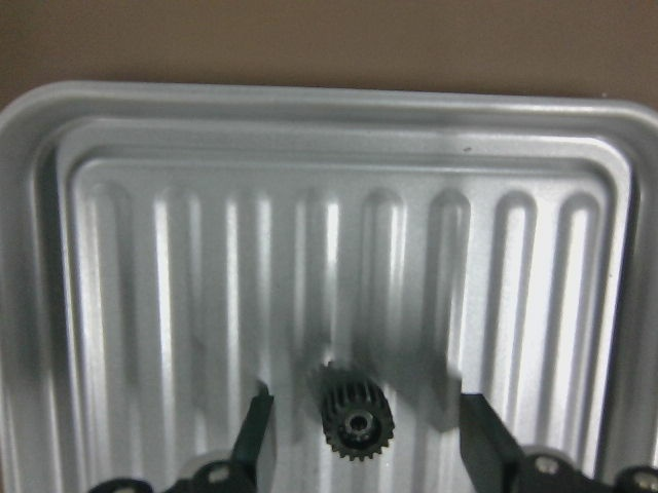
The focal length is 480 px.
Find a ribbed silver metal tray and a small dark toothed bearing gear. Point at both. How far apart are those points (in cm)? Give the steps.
Ribbed silver metal tray: at (211, 241), depth ≈ 14.3 cm
Small dark toothed bearing gear: at (357, 418), depth ≈ 14.8 cm
Gap across the image ≈ 7.0 cm
Depth gap = 14.8 - 14.3 = 0.5 cm
Straight-line distance = √(gap across the image² + depth gap²) = √(7.0² + 0.5²) = 7.0 cm
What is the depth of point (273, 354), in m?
0.150
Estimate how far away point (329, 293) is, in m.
0.148
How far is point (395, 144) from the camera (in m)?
0.142
